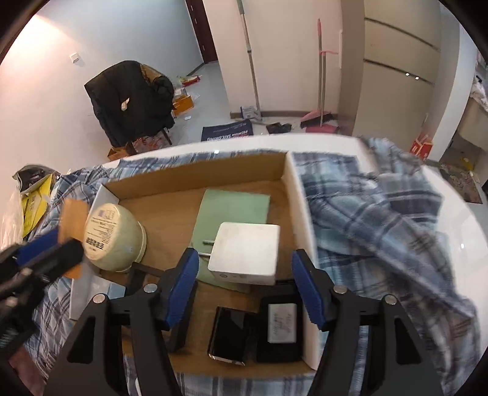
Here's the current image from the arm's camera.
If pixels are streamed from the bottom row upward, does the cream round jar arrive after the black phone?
Yes.
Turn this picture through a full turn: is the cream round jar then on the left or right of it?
Left.
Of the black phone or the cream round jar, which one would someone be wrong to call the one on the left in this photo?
The black phone.
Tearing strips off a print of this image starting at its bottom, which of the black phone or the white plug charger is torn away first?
The black phone.
